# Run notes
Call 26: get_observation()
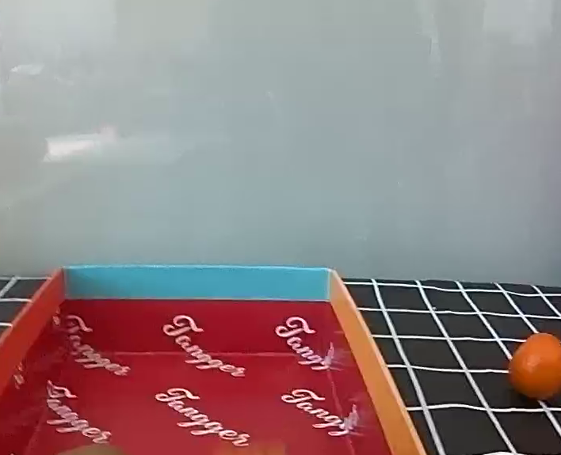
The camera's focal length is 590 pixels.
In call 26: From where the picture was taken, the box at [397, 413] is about 206 millimetres away.
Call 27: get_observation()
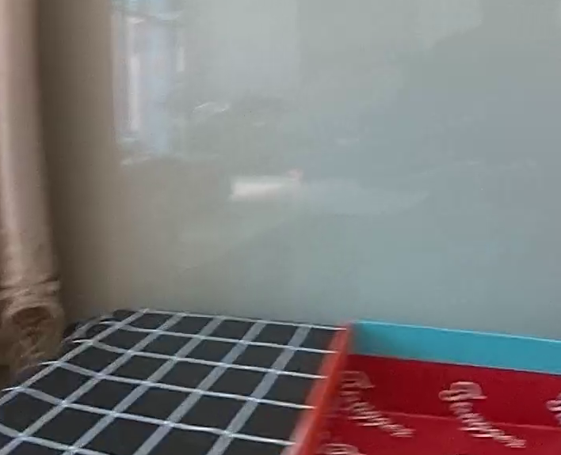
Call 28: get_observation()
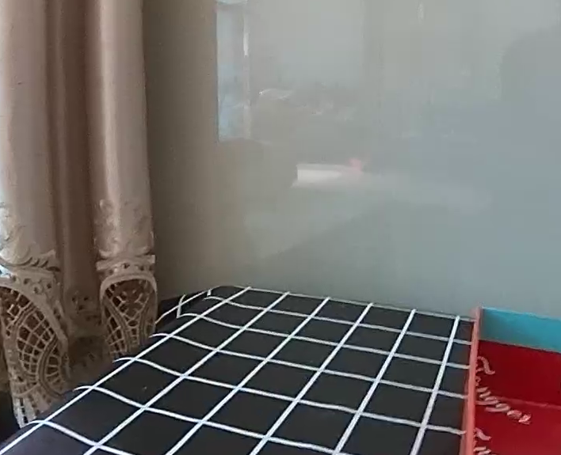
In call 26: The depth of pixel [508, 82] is 509 millimetres.
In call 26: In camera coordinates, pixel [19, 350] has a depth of 260 millimetres.
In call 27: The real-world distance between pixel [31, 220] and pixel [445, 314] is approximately 406 millimetres.
